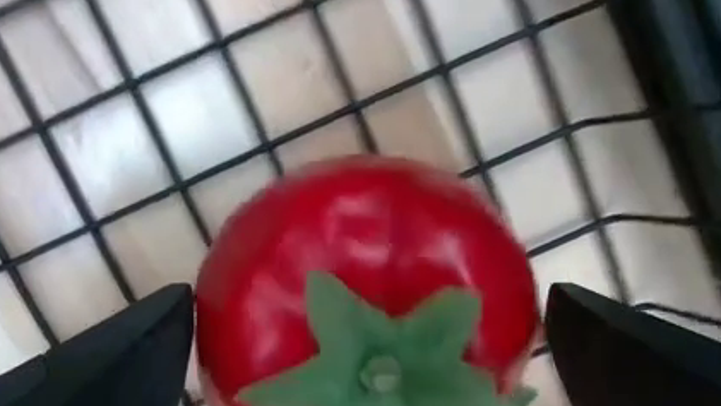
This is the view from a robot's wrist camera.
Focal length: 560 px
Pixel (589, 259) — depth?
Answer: Its depth is about 16.3 centimeters.
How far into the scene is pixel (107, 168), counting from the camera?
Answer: Close to 14.2 centimeters.
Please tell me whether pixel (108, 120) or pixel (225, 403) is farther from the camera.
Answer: Looks like pixel (108, 120).
